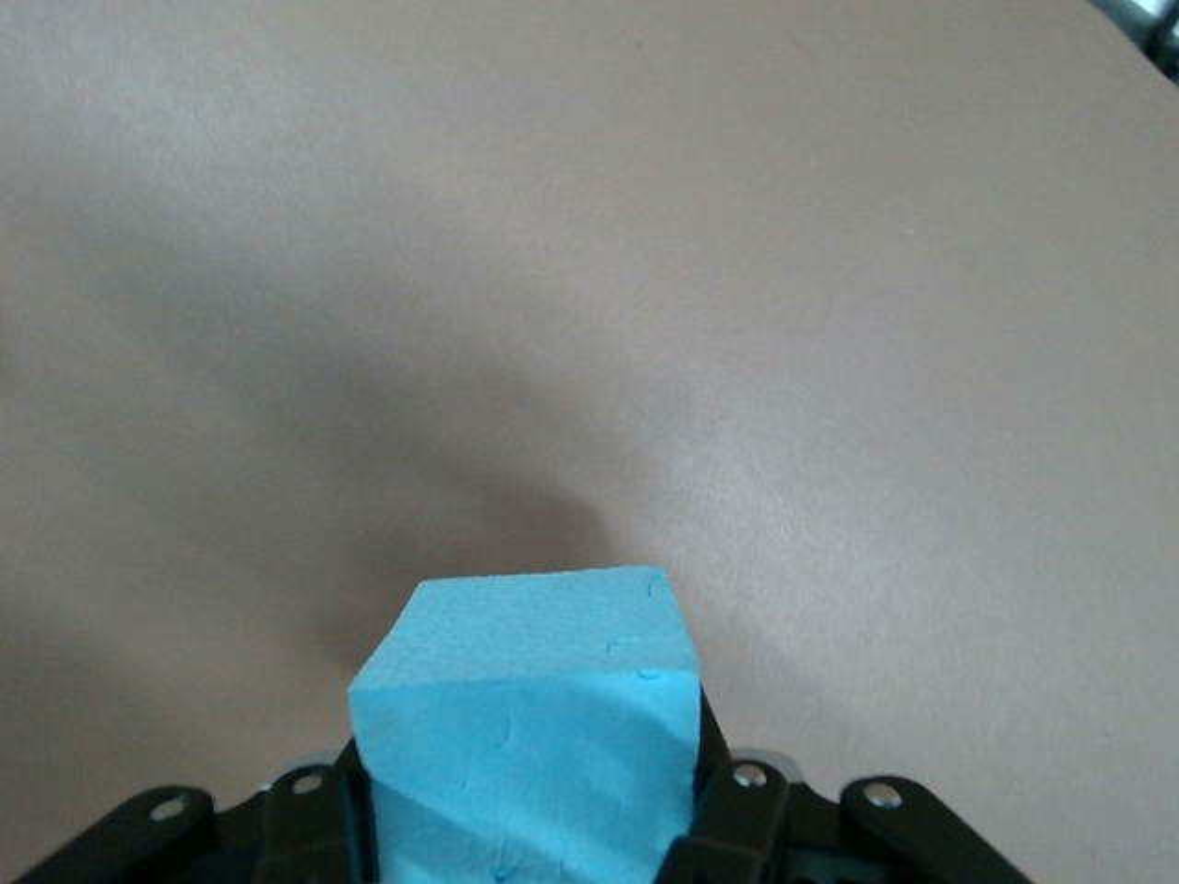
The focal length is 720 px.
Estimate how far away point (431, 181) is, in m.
0.231
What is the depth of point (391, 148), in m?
0.230
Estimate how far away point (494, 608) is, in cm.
15.1
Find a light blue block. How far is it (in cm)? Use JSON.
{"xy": [525, 708], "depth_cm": 11.9}
